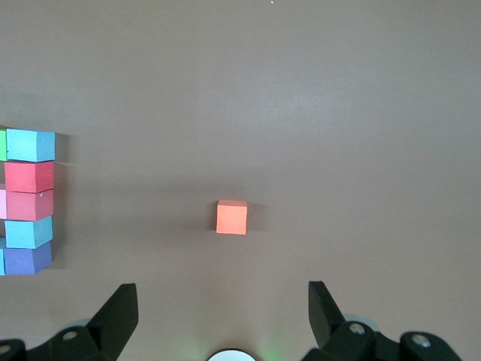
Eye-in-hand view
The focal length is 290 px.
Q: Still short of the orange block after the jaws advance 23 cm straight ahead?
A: Yes.
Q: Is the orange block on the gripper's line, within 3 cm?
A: No.
